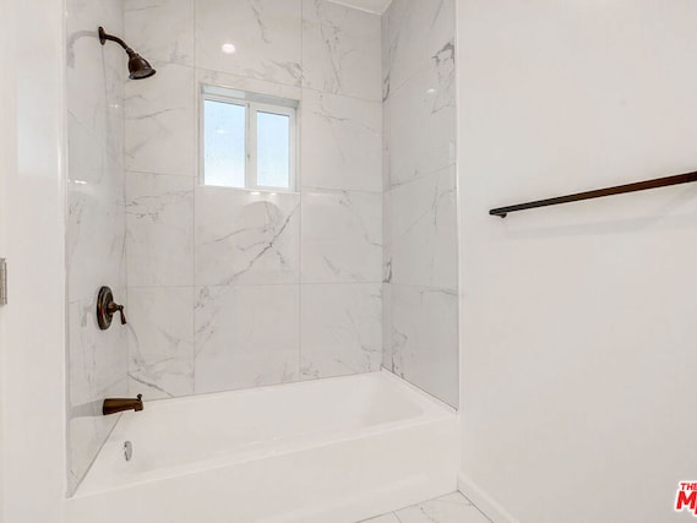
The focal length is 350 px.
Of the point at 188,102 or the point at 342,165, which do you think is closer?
the point at 188,102

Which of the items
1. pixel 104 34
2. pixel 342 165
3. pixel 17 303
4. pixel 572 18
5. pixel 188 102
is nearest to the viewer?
pixel 17 303

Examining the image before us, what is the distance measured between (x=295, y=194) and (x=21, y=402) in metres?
1.48

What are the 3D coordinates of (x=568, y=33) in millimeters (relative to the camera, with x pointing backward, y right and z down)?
(-1127, 702, -726)

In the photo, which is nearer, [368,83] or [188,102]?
[188,102]

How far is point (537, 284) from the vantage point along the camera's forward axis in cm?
125

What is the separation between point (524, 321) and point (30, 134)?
5.26 feet

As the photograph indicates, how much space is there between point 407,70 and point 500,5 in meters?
0.67

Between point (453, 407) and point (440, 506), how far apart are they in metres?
0.41

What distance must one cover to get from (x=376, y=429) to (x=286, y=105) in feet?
6.03

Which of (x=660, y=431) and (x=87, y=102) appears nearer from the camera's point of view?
(x=660, y=431)

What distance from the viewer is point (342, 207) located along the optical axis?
215 centimetres

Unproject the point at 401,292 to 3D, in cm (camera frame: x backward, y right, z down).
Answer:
(-208, 31, 18)

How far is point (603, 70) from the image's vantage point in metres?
1.03

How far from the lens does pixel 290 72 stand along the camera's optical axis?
2.02 meters

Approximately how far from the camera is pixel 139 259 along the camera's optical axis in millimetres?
1725

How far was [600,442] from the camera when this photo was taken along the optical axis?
1050 millimetres

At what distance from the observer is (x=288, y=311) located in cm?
203

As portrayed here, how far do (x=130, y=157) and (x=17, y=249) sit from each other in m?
1.02

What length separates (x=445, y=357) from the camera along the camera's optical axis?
1.72 meters

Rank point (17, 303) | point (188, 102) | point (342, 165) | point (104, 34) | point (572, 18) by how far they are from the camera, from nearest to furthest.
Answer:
1. point (17, 303)
2. point (572, 18)
3. point (104, 34)
4. point (188, 102)
5. point (342, 165)

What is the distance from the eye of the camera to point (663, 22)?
0.89 meters

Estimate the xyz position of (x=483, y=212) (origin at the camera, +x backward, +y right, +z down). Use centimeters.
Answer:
(-150, 58, -21)
